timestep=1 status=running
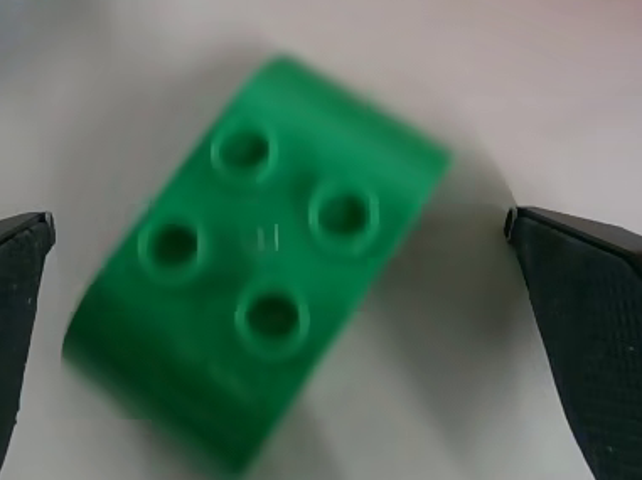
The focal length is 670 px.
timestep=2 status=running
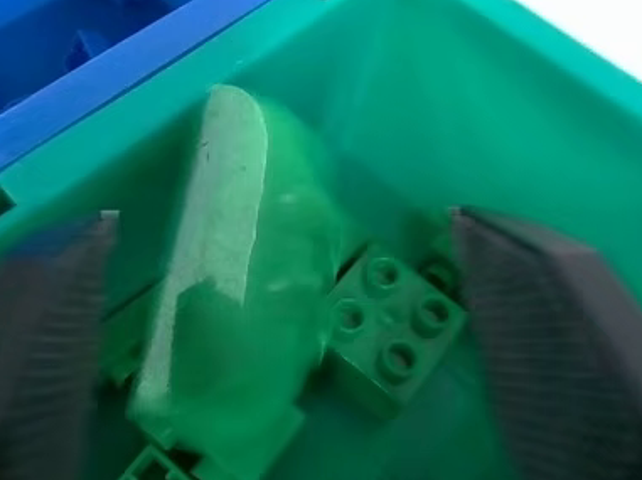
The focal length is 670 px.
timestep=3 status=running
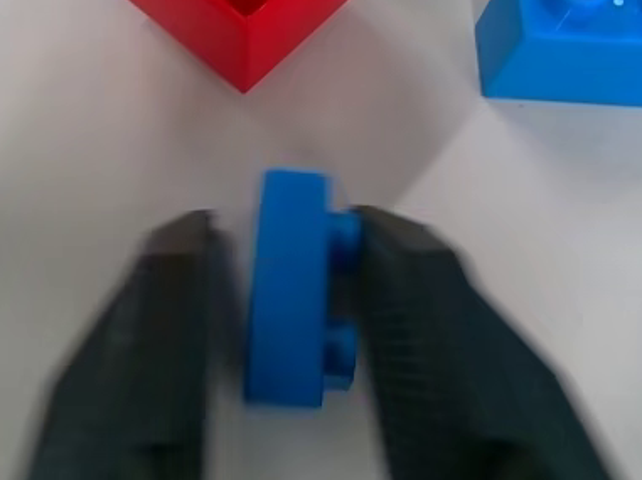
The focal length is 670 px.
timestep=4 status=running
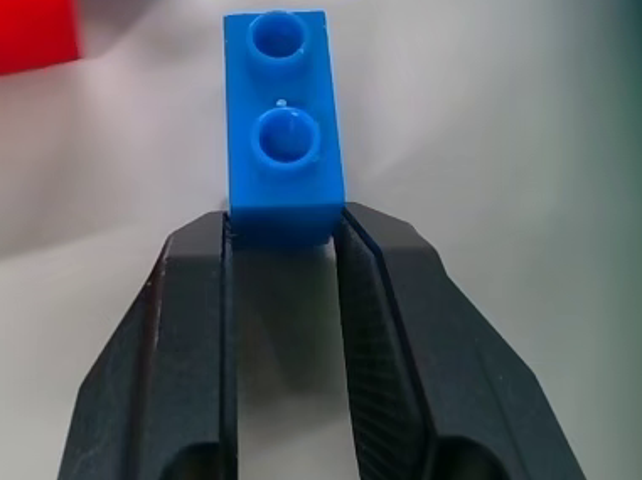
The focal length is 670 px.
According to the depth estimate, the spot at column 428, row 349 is 69 mm from the camera.
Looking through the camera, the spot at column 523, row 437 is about 65 mm away.
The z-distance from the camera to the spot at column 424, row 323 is 71 mm.
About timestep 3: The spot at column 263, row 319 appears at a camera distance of 87 mm.
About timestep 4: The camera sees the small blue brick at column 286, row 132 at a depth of 92 mm.
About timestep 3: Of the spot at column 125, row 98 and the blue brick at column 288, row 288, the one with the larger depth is the spot at column 125, row 98.
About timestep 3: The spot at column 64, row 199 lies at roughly 104 mm from the camera.
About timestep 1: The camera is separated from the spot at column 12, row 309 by 83 mm.
